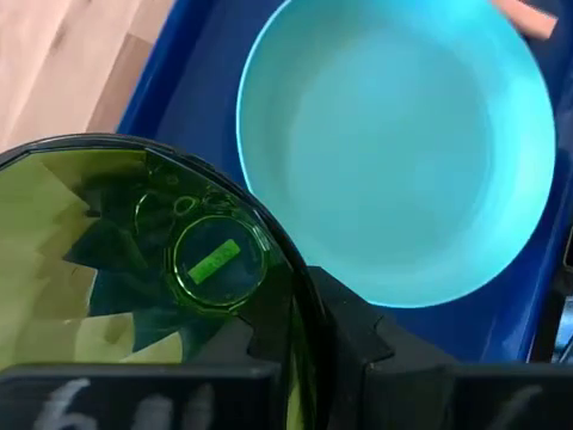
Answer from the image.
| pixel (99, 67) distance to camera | 11 in |
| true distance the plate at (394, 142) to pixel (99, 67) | 9 in |
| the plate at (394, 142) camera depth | 13 in |
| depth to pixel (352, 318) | 3 in |
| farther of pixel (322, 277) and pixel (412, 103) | pixel (412, 103) |
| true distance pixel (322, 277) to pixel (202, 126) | 9 in |
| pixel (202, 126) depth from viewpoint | 11 in |
